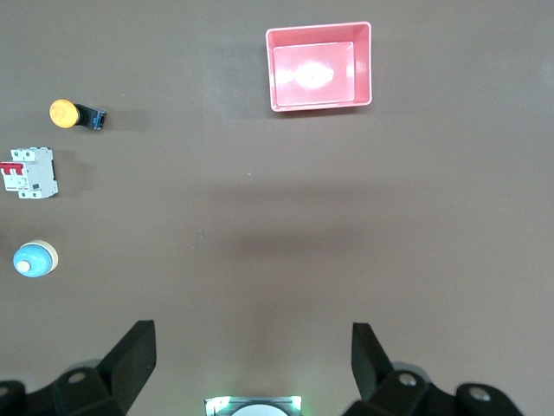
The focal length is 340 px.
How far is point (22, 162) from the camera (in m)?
0.509
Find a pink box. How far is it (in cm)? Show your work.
Location: (320, 64)
Edges: (317, 25), (324, 108)
Span in the image = √((324 − 317)² + (108 − 25)²) = 83 px
True span ≈ 12.2 cm
Depth = focal length × true span / span in the image = 340 × 12.2 / 83 = 50.0 cm
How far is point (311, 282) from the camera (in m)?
0.621
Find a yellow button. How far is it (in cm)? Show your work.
Location: (64, 113)
Edges: (53, 103), (74, 124)
Span in the image = √((74 − 53)² + (124 − 103)²) = 30 px
True span ≈ 4.1 cm
Depth = focal length × true span / span in the image = 340 × 4.1 / 30 = 46.5 cm
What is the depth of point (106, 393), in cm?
10.3
